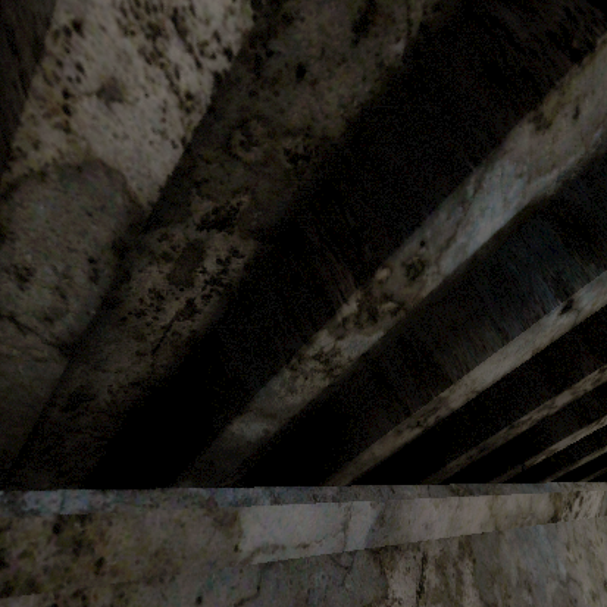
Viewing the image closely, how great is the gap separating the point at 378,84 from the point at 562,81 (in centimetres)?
23

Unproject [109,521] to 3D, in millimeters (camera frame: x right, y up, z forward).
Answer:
(-272, -305, 602)

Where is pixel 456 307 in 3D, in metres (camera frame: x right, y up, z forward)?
(0.36, -0.02, 1.20)

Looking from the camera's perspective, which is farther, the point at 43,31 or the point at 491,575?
the point at 491,575

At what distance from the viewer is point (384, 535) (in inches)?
40.5

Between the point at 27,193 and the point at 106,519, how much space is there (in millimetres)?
437

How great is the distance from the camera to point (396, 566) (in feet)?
3.40

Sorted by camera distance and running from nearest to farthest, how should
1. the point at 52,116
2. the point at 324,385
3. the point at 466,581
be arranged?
the point at 52,116
the point at 324,385
the point at 466,581

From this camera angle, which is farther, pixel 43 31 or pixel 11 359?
pixel 11 359

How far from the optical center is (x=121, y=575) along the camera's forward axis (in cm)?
62

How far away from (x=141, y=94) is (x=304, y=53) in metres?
0.29

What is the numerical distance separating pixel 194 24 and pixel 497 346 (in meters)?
0.96

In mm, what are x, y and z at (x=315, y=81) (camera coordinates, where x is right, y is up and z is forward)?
(10, 303, 688)

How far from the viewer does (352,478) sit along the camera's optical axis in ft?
4.85

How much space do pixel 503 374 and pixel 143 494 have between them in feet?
3.15

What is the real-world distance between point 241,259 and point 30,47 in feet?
1.66

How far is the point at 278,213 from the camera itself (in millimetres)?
827

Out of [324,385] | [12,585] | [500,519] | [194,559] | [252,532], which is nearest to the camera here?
[12,585]

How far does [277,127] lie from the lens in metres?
0.71

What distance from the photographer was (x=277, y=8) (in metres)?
0.60

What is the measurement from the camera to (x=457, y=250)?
810 mm

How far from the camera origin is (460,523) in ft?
4.08
